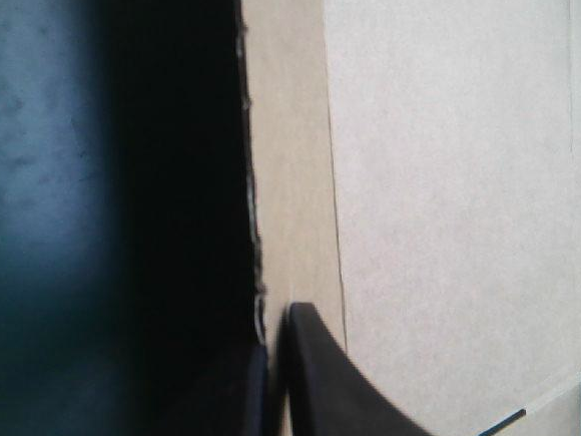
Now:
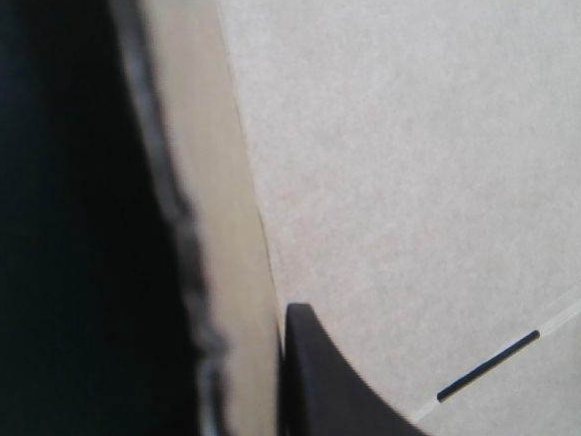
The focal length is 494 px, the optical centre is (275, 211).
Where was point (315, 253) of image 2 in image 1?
[373, 317]
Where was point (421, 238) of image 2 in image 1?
[445, 317]
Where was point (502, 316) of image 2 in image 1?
[499, 392]
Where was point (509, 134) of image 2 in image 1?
[506, 247]
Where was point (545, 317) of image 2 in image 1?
[530, 398]
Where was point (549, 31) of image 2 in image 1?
[533, 178]
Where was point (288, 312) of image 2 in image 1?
on the gripper
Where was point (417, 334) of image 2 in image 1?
[438, 397]
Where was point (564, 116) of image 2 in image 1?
[543, 240]
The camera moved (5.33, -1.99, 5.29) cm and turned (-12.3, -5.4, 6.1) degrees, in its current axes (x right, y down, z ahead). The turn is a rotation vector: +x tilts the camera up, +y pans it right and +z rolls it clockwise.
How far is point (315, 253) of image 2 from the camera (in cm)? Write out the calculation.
Match in image 1: (373, 317)
Lens distortion: small
With the camera's turn undone = (373, 317) rotated by (12.3, 5.4, -6.1) degrees = (425, 197)
Parallax in x = 425 − 315 = 110 px
Pixels from centre = 425 − 275 = 150 px
Depth = (focal length × move right − pixels from centre × move ahead) / parallax = (494 × 5.33 − 150 × 5.29) / 110 = (2633.02 − 793.5) / 110 = 1839.52 / 110 = 16.7 cm
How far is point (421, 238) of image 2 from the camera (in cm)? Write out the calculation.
Match in image 1: (445, 317)
Lens distortion: small
With the camera's turn undone = (445, 317) rotated by (12.3, 5.4, -6.1) degrees = (500, 190)
Parallax in x = 500 − 421 = 79 px
Pixels from centre = 500 − 275 = 225 px
Depth = (focal length × move right − pixels from centre × move ahead) / parallax = (494 × 5.33 − 225 × 5.29) / 79 = (2633.02 − 1190.25) / 79 = 1442.77 / 79 = 18.3 cm
